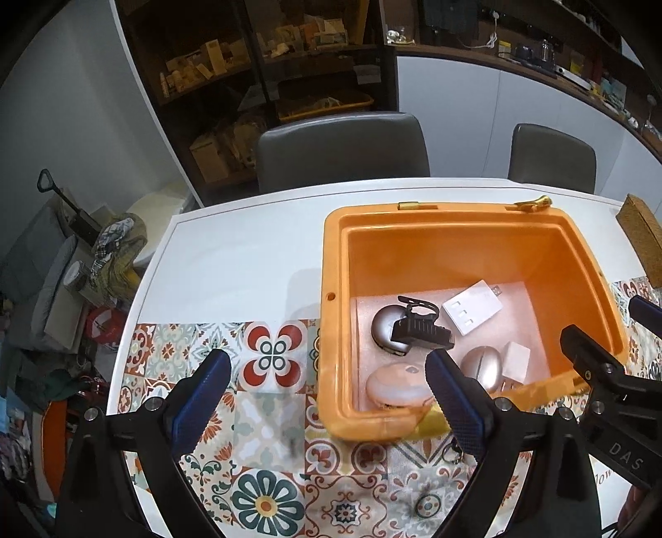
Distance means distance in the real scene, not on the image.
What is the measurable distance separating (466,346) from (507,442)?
253 millimetres

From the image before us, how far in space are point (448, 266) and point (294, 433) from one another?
26.3cm

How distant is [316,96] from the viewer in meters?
0.876

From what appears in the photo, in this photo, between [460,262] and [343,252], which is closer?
[343,252]

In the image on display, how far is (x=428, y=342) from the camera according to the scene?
243 mm

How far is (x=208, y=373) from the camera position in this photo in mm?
86

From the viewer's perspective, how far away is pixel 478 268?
0.274 metres

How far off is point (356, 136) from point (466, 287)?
0.377 m

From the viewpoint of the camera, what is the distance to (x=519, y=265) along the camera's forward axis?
10.39 inches

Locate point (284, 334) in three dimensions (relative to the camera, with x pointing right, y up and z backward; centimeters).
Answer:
(-5.8, -7.0, -32.9)

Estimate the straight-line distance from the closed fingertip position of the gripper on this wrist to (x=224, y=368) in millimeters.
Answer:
54

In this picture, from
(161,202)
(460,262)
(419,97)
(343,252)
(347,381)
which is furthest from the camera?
(161,202)

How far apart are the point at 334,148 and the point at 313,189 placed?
0.104 meters

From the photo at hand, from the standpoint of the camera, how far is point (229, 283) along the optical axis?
1.287 feet

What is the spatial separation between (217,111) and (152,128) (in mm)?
415

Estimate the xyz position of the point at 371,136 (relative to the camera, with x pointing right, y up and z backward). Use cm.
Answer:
(9.2, 30.7, -47.3)

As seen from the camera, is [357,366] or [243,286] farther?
[243,286]

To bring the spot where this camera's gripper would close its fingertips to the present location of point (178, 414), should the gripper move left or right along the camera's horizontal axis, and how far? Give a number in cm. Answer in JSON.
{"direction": "left", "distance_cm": 4.8}

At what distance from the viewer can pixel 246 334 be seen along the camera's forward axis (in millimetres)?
337

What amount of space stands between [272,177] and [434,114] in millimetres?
599

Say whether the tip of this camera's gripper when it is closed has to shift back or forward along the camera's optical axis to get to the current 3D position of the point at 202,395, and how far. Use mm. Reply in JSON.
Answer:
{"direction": "back", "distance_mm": 52}

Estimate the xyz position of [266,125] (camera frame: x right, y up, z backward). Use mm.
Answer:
(-241, 609, -837)

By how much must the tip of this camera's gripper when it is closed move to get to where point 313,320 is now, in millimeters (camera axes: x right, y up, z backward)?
(-19, -17, -204)

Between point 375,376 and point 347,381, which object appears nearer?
point 347,381

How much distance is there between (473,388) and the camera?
0.075m

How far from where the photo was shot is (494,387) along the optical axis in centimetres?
21.0

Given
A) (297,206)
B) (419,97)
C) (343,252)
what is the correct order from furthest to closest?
(419,97) > (297,206) > (343,252)
